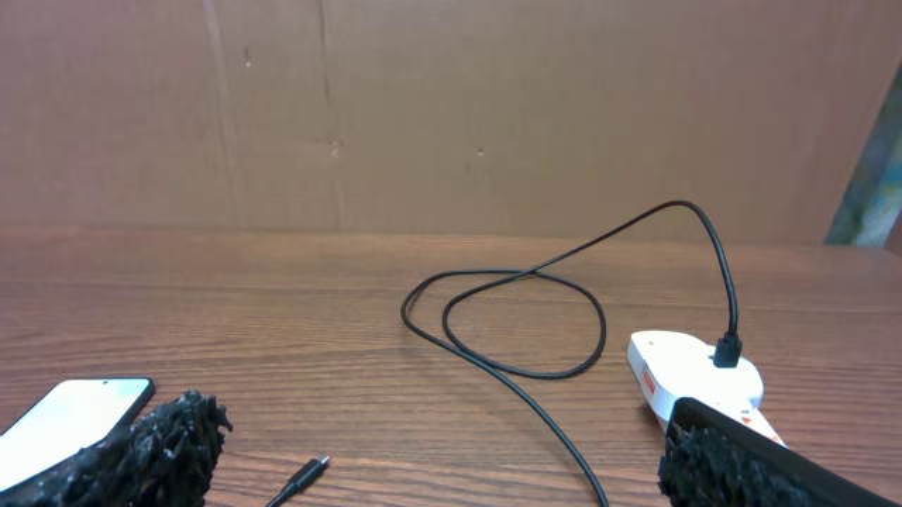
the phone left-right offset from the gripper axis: 268 millimetres to the left
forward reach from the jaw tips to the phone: 184 millimetres
